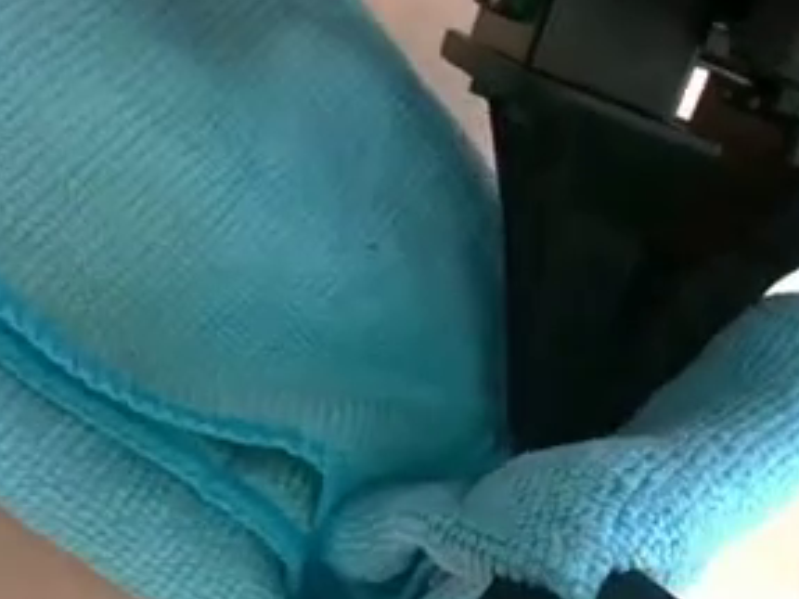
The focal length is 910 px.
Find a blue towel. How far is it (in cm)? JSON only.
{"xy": [65, 168], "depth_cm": 12.7}
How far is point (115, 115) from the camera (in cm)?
13.0
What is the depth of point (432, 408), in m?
0.165
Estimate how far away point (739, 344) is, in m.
0.142
